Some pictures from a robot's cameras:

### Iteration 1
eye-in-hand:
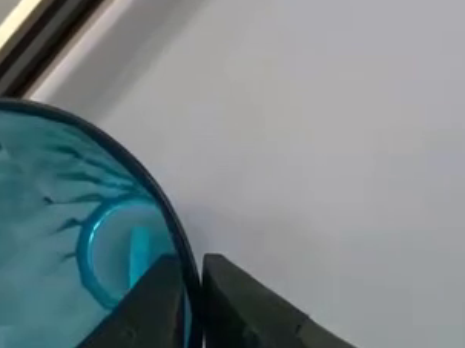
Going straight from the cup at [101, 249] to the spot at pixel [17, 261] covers 2.5 cm.

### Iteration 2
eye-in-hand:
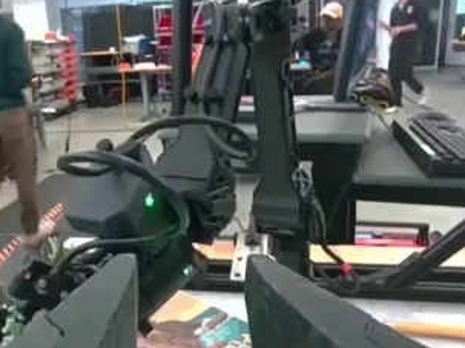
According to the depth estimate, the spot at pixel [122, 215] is 32.3 cm from the camera.
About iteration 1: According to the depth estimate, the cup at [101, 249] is 14.5 cm from the camera.
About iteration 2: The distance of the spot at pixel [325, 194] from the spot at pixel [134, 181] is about 100.4 cm.
